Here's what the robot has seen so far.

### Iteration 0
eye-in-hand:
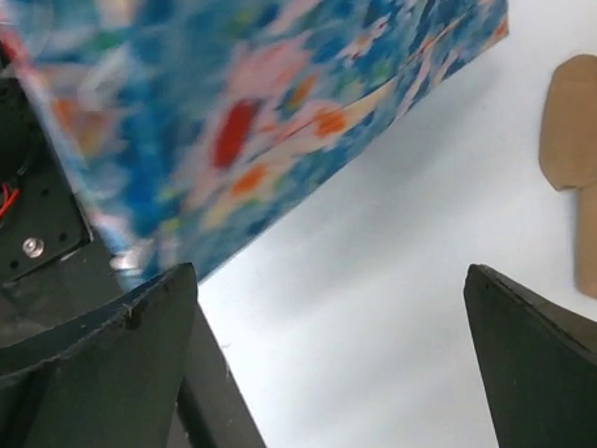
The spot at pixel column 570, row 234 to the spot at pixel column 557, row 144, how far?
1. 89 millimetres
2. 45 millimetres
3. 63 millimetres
3. 63 millimetres

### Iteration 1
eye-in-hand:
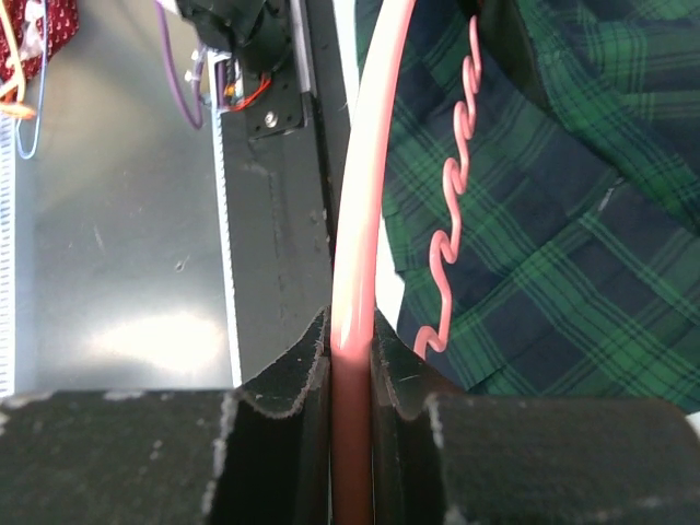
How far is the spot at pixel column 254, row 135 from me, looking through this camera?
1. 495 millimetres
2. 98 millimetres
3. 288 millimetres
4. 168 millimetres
1. 495 millimetres

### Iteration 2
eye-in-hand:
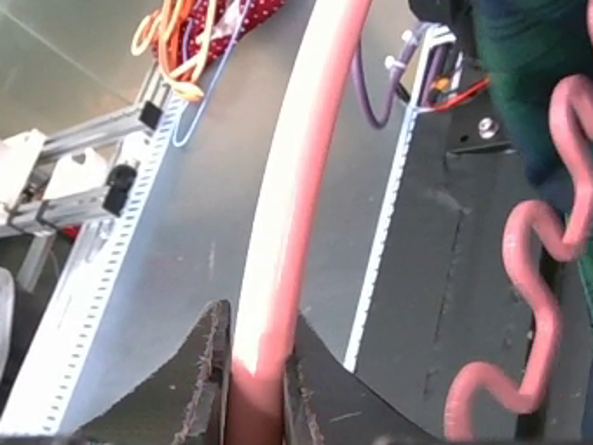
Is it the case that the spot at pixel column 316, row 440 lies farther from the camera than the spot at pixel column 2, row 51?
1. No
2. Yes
1. No
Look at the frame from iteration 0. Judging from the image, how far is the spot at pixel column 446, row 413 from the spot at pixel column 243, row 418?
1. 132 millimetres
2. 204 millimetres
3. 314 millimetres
1. 132 millimetres
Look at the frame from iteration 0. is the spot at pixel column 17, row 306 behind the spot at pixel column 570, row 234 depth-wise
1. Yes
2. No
1. Yes
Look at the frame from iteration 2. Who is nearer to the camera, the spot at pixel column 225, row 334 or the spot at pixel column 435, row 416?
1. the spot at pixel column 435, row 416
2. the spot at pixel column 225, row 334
2. the spot at pixel column 225, row 334
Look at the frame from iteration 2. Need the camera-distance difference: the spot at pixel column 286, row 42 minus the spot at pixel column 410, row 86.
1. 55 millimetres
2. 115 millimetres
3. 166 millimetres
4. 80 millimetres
3. 166 millimetres
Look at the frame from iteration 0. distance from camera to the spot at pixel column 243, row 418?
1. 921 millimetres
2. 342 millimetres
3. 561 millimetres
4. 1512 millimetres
2. 342 millimetres
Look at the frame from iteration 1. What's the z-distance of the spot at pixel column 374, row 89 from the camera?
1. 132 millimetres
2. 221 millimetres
1. 132 millimetres
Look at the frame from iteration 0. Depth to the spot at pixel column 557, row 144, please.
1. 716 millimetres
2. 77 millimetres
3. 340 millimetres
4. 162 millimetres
3. 340 millimetres
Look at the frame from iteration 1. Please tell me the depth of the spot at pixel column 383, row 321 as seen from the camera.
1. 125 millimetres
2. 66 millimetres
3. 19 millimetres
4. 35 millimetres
1. 125 millimetres
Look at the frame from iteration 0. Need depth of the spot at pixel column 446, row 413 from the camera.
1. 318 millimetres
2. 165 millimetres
1. 318 millimetres
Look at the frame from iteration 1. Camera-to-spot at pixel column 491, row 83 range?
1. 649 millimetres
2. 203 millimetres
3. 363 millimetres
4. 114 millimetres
3. 363 millimetres
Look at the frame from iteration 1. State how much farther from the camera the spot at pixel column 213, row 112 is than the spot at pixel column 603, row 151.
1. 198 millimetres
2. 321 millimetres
1. 198 millimetres
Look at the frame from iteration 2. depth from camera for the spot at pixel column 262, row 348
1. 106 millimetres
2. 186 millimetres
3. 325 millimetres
1. 106 millimetres
